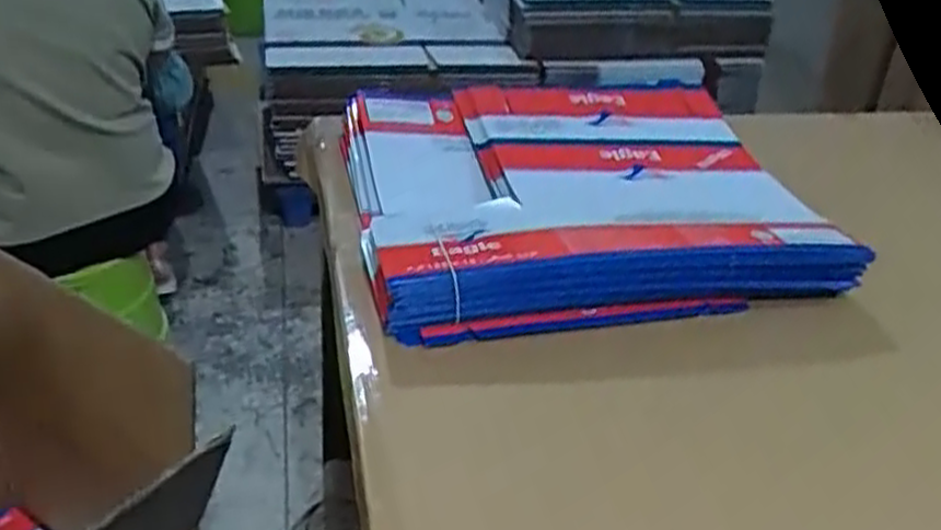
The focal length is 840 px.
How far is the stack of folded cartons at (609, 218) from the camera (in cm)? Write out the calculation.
Edge pixels: (378, 313), (875, 256)
True span ≈ 40.5 cm
Apparent span = √((875 − 378)² + (313 − 256)²) = 500 px
Depth = focal length × true span / apparent span = 840 × 40.5 / 500 = 68.0 cm
